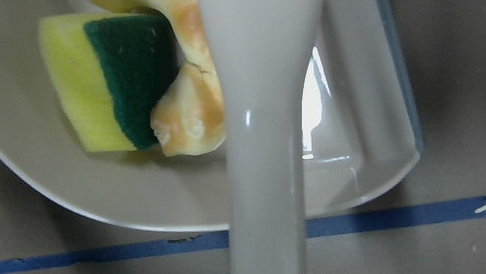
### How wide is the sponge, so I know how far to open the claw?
5.0 cm

